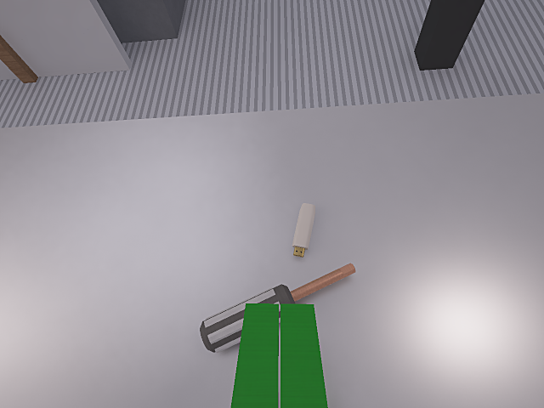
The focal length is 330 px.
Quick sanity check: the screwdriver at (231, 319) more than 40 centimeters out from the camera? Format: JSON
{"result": false}

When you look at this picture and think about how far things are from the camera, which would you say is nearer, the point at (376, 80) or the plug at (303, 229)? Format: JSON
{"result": "plug at (303, 229)"}

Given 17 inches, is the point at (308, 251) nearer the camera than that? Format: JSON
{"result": true}

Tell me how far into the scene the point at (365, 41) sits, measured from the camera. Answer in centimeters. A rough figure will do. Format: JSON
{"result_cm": 167}

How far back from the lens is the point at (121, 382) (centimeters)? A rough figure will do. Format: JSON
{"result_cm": 23}

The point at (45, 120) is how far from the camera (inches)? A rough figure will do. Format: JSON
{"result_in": 64}

